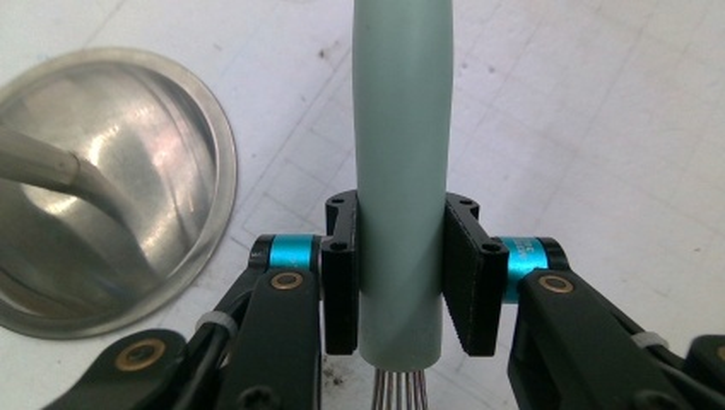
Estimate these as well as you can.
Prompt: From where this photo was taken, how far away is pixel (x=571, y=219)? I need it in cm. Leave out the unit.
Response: 17.5

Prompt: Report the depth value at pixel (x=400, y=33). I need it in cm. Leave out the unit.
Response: 7.6

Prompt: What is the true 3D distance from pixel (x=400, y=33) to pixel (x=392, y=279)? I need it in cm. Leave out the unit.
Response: 5.7

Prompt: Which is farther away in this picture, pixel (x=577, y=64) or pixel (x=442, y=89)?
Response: pixel (x=577, y=64)

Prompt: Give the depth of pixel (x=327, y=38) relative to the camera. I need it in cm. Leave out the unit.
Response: 19.9

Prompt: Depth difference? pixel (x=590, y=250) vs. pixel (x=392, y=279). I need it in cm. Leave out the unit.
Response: 7.8

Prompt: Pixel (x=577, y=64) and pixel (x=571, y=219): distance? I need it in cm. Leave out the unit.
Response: 8.3

